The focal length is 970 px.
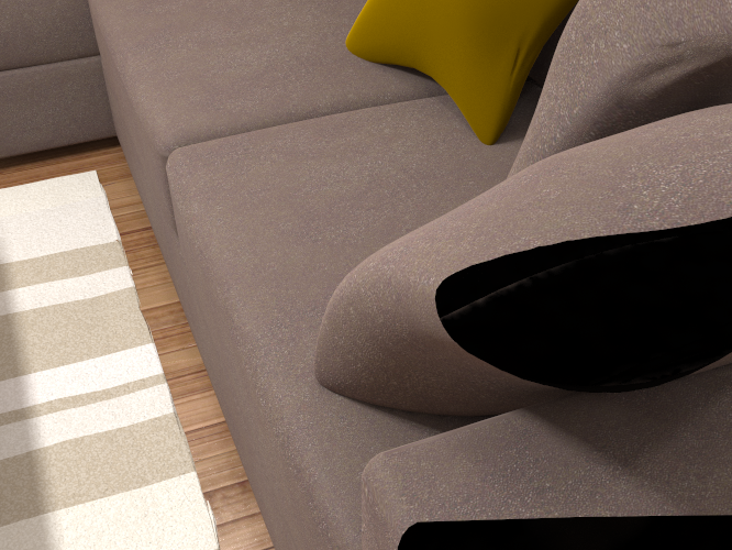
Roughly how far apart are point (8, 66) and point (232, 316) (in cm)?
155

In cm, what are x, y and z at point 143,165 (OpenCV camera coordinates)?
(-49, -24, 216)

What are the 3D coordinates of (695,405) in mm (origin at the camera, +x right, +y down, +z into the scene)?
(329, 130, 961)

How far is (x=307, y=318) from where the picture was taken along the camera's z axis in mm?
1398

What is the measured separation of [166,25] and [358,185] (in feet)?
2.67

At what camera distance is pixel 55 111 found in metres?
2.77

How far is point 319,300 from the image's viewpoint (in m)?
1.42

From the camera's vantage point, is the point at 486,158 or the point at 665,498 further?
the point at 486,158

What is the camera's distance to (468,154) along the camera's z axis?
5.67 ft

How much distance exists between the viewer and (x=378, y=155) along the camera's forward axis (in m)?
1.74

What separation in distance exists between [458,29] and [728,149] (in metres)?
0.88

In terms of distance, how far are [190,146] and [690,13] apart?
3.14 feet

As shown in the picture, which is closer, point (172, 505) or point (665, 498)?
point (665, 498)

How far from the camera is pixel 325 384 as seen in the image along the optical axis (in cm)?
127

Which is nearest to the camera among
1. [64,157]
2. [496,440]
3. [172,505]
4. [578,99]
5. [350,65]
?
[496,440]

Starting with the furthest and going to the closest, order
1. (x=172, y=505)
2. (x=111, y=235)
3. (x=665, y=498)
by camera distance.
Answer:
(x=111, y=235)
(x=172, y=505)
(x=665, y=498)

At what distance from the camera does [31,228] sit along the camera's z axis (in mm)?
2598

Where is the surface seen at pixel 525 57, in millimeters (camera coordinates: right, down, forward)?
(283, -382, 1731)

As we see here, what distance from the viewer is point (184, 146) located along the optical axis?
1.82m

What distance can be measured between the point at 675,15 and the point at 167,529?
1.24m

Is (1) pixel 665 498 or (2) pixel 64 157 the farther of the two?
(2) pixel 64 157

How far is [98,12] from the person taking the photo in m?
2.38

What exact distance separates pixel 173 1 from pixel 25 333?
2.76 feet
